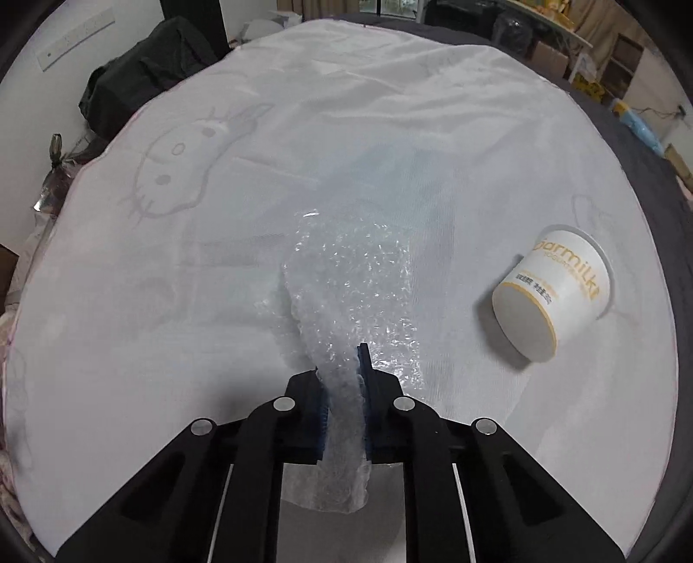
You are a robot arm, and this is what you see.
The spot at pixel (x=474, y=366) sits 0.13 meters from the camera.
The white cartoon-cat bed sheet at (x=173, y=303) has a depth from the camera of 0.15 meters.
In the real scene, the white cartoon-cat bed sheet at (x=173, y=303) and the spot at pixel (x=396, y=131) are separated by 0.23 meters, point to point.
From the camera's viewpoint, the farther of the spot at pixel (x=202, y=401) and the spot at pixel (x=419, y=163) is the spot at pixel (x=419, y=163).
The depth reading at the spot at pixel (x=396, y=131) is 0.21 meters.
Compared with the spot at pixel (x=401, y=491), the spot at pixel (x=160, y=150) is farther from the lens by 0.09 meters.
